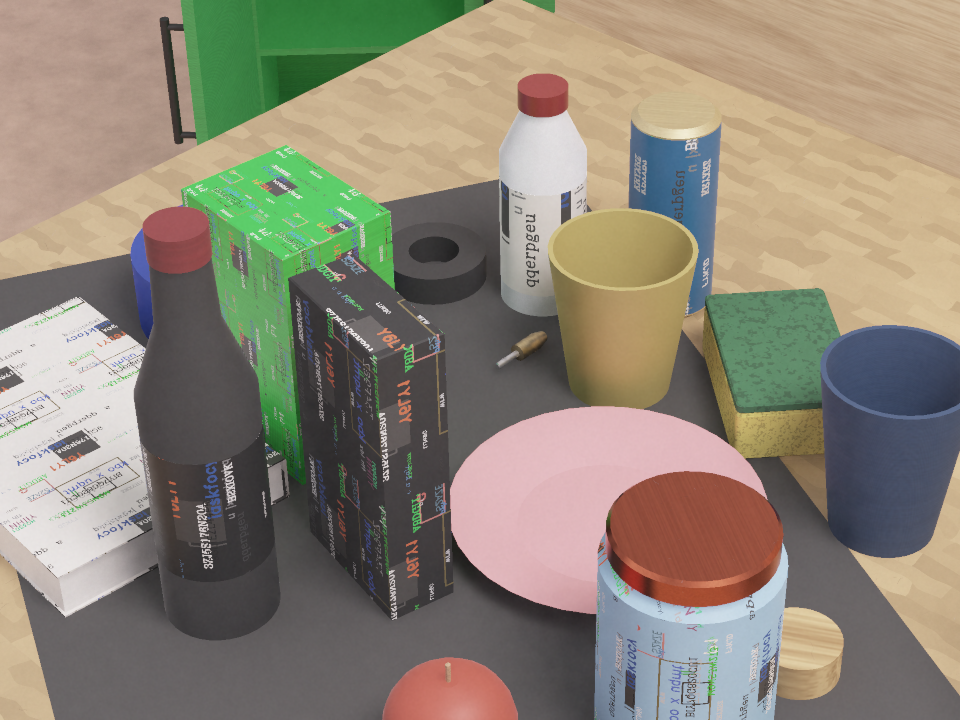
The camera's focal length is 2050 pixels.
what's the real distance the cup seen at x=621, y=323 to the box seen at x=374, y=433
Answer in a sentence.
distance from the cup seen at x=621, y=323 to the box seen at x=374, y=433 is roughly 20.9 cm
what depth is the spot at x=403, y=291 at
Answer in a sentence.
The depth at the spot at x=403, y=291 is 128.1 cm.
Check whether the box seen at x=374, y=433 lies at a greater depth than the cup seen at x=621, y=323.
nope
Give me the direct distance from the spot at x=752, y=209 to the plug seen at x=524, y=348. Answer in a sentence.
The straight-line distance between the spot at x=752, y=209 and the plug seen at x=524, y=348 is 22.7 cm.
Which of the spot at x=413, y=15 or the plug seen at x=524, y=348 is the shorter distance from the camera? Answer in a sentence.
Looking at the spot at x=413, y=15 and the plug seen at x=524, y=348, the camera sits closer to the plug seen at x=524, y=348.
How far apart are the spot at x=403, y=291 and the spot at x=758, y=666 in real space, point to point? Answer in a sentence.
The spot at x=403, y=291 and the spot at x=758, y=666 are 43.9 cm apart.
